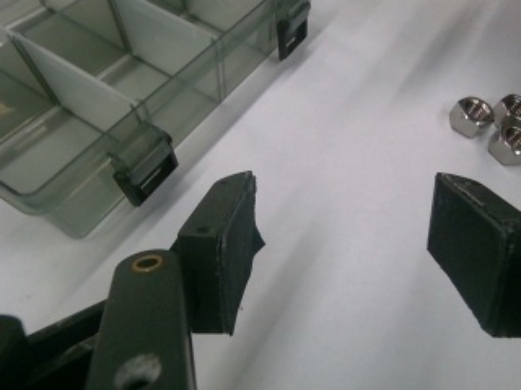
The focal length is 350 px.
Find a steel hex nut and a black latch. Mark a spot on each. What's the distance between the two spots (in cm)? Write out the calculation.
Steel hex nut: at (471, 116), depth ≈ 20.2 cm
Black latch: at (292, 26), depth ≈ 19.4 cm
Gap in the image plane ≈ 11.3 cm
Depth gap = 20.2 − 19.4 = 0.8 cm
Straight-line distance = √(gap in the image plane² + depth gap²) = √(11.3² + 0.8²) = 11.3 cm
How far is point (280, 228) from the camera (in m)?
0.164
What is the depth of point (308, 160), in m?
0.185
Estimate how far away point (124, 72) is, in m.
0.194
